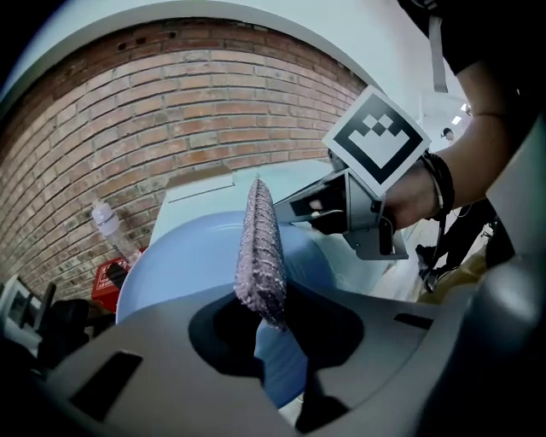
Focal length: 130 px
Where along the depth axis is point (184,195), counting from the camera?
Answer:
About 354 mm from the camera.
Okay, point (182,277) versus point (275,96): which one's closer to the camera?
Answer:
Point (182,277) is in front.
Is point (162,285) in excess of 300 mm from the lens? Return a boolean.
Answer:
False
What distance is point (296,180) from the camera at?
Answer:
Roughly 440 mm from the viewpoint.
Given 1000 mm, is point (231,126) nearer the camera than that? Return a boolean.
Answer:
True
Could you estimate how far point (234,173) is from the camera?
Answer:
I'd estimate 530 mm.
